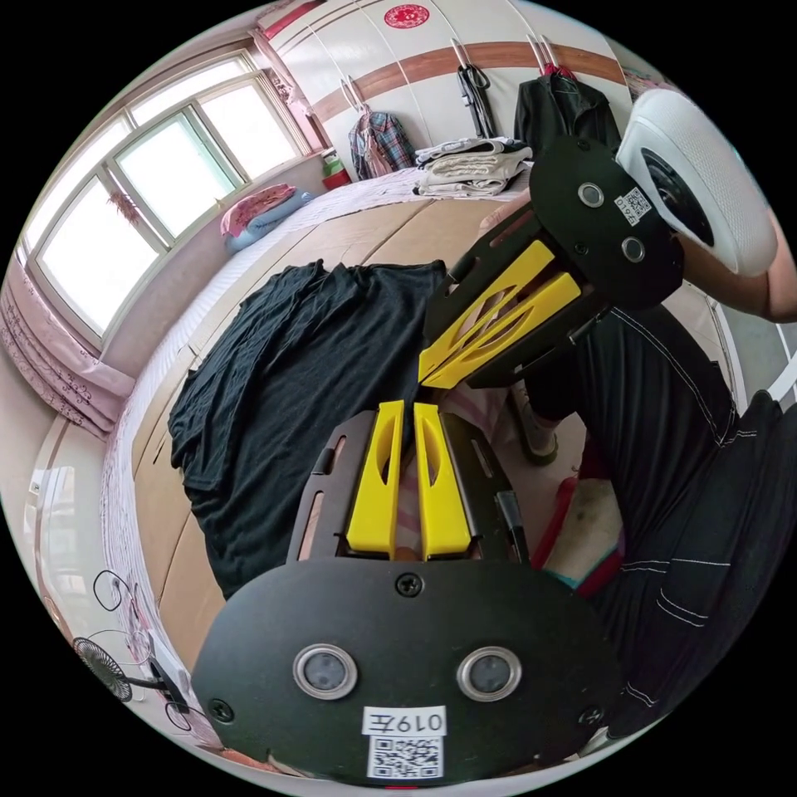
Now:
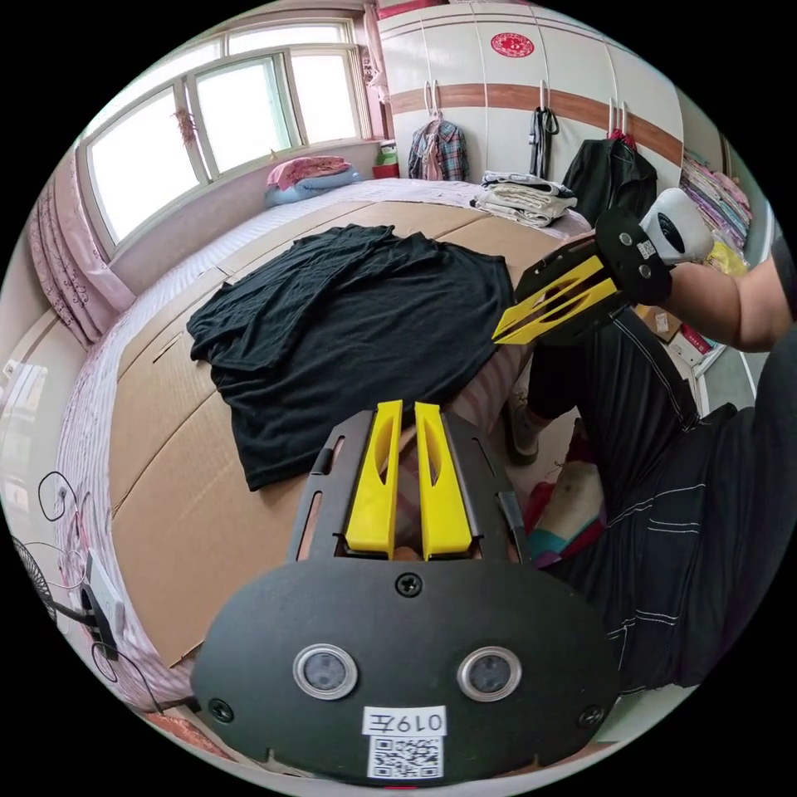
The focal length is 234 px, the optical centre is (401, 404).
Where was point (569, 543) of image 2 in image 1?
[582, 582]
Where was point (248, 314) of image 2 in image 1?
[204, 413]
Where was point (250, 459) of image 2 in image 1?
[222, 581]
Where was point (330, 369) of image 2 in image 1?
[261, 487]
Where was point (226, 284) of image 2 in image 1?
[191, 371]
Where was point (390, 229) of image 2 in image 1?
[319, 265]
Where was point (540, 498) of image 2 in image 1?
[565, 501]
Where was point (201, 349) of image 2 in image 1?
[177, 457]
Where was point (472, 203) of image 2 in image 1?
[416, 191]
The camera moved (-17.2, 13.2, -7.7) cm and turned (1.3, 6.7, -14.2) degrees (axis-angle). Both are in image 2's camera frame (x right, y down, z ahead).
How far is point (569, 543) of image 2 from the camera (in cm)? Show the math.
In image 1: (582, 582)
Lens distortion: too large to triangulate
Depth ~ 43.6 cm
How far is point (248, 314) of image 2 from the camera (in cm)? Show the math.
In image 1: (204, 413)
Lens distortion: too large to triangulate
Depth ~ 50.7 cm
